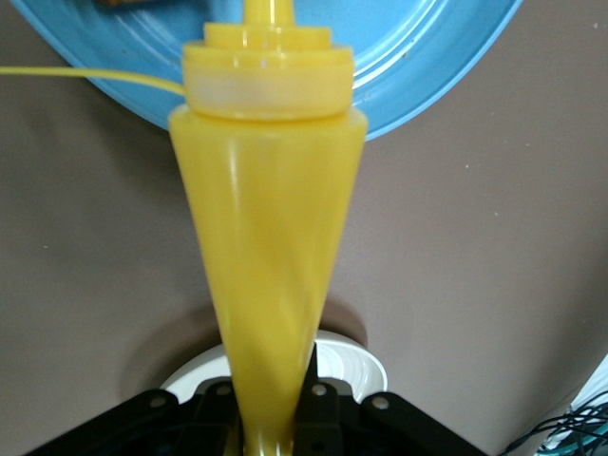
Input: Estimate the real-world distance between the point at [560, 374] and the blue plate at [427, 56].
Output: 0.496 m
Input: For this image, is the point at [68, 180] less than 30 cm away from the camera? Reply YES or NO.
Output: YES
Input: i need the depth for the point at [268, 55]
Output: 0.066 m
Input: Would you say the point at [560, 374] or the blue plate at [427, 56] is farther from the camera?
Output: the point at [560, 374]
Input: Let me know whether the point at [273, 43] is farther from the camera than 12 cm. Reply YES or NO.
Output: NO
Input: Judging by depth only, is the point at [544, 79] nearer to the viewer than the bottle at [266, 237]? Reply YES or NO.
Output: NO
